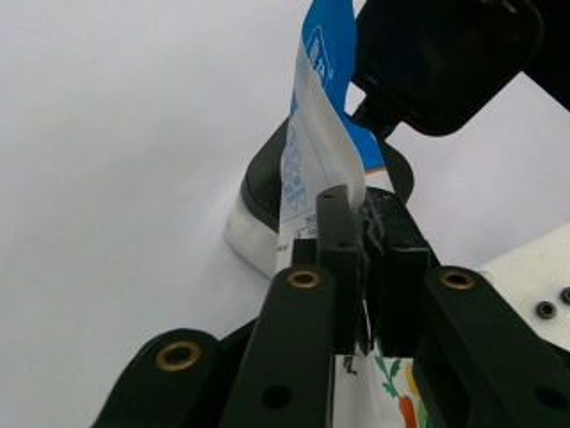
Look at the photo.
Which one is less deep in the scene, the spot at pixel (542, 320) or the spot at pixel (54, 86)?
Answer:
the spot at pixel (542, 320)
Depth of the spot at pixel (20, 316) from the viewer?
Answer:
20.4 centimetres
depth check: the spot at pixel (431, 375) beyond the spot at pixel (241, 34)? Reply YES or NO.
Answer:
NO
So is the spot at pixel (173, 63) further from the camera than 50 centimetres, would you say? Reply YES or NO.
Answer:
NO
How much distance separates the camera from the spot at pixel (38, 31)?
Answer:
26.5 centimetres
